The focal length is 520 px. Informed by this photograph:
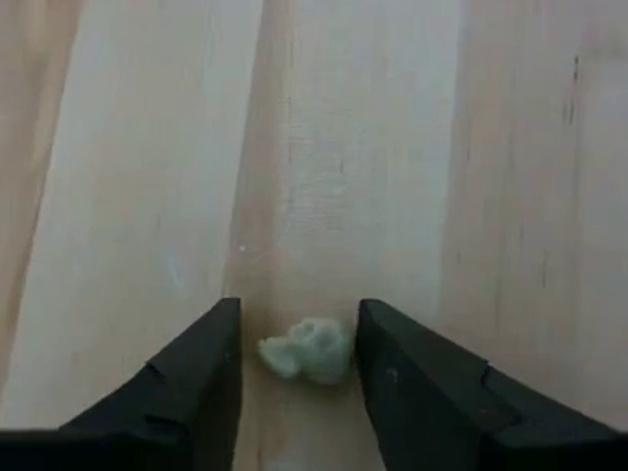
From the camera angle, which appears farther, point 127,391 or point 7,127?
point 7,127

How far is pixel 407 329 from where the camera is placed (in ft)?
0.302

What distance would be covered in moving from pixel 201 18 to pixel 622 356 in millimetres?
114

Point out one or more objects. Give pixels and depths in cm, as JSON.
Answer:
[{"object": "small pale grey-white trinket", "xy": [309, 350], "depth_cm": 10.4}]

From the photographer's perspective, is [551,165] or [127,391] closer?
[127,391]

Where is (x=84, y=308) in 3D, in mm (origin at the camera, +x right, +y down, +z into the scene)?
(-49, 15, 105)

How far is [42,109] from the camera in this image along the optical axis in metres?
0.111

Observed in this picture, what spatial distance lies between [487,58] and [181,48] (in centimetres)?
6.8

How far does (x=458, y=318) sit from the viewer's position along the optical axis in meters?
0.110

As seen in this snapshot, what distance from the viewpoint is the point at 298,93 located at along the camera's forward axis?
0.376ft

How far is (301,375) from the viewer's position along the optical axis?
106 millimetres

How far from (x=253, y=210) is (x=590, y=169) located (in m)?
0.072

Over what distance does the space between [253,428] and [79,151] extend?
0.231 feet

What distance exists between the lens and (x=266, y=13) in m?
0.117

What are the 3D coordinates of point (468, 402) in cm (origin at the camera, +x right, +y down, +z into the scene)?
(1.9, 2.1, 6.8)

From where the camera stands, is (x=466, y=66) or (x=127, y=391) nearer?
(x=127, y=391)

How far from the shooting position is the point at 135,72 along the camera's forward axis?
113 millimetres

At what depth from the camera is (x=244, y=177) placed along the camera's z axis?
0.111 m
